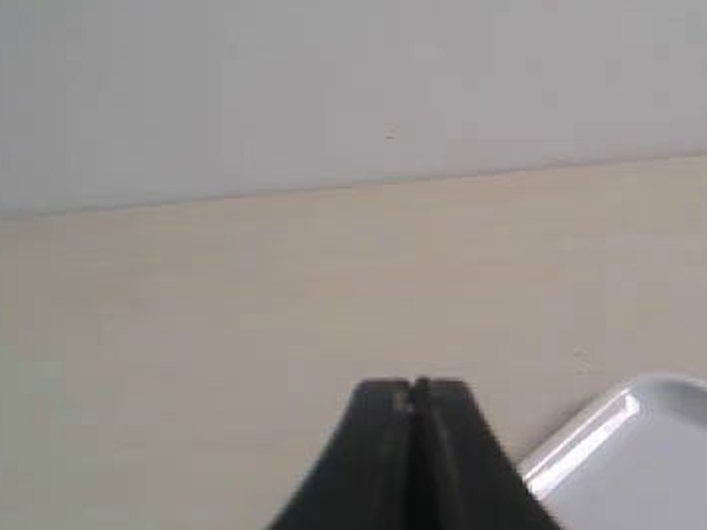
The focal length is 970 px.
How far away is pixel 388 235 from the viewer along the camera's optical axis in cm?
62.4

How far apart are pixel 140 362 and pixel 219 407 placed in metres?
0.068

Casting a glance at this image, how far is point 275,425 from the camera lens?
47.4cm

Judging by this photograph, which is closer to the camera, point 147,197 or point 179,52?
point 179,52

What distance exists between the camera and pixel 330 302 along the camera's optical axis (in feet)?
1.846

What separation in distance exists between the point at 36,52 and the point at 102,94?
4.8cm

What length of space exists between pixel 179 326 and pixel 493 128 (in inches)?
9.96

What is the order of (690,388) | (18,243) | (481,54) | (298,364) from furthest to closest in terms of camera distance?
(18,243), (481,54), (298,364), (690,388)

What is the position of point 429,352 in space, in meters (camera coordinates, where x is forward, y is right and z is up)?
(0.508, 0.040, -0.045)

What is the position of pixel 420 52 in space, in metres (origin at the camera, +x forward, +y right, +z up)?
(0.635, 0.044, 0.140)

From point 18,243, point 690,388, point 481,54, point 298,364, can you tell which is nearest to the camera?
point 690,388

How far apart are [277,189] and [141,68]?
0.408 feet

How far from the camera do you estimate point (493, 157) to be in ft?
2.217

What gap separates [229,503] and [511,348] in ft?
0.529

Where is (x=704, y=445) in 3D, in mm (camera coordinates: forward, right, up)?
(421, 151, -77)

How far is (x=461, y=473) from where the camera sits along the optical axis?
93mm

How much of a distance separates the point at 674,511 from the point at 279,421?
0.606 ft

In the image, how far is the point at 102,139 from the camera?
68.3cm

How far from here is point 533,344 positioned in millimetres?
503

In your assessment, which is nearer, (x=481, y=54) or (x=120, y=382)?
(x=120, y=382)

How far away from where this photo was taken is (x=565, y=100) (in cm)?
64.9

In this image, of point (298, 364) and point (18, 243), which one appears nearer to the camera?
point (298, 364)

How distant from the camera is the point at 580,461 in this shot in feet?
1.383
